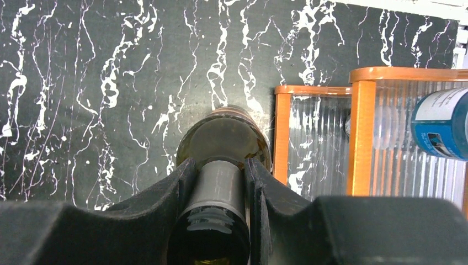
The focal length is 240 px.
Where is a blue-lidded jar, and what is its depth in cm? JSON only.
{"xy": [439, 118], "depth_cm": 20.0}
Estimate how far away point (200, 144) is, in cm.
16.8
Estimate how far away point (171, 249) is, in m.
0.086
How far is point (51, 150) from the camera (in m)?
0.355
